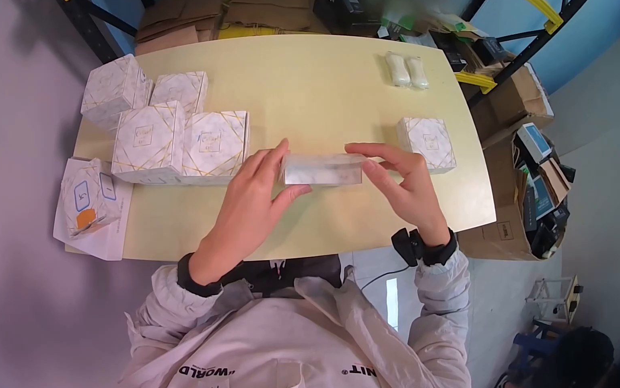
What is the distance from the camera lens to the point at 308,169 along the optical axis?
1.054 feet

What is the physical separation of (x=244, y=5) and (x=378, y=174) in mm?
786

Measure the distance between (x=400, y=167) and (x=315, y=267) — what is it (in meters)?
0.384

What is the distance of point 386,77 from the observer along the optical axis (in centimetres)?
50.1

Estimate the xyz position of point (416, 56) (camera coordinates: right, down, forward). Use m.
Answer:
(0.277, -0.340, 0.514)

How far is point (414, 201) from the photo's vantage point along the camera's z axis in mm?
285

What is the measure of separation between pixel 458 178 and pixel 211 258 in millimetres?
506

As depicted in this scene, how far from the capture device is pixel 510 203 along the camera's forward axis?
80.4cm

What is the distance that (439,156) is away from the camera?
43.4cm

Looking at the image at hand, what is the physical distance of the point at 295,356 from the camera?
0.268 meters

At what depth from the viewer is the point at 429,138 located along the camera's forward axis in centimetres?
44.1

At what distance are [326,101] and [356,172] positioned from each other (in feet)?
0.683

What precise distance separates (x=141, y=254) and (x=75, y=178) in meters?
0.189

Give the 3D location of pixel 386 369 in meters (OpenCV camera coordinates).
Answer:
(0.101, 0.222, 0.244)

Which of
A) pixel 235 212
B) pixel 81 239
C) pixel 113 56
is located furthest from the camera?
pixel 113 56

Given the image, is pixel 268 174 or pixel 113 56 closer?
pixel 268 174

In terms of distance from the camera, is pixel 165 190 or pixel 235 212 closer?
pixel 235 212

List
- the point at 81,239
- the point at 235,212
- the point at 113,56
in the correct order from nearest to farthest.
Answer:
the point at 235,212 < the point at 81,239 < the point at 113,56

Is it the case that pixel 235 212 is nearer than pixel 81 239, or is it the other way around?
pixel 235 212

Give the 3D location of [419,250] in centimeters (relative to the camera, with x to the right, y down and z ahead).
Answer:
(17.1, 8.9, 35.1)

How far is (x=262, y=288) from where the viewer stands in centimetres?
54.4

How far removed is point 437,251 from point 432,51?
561mm

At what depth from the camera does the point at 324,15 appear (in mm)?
657
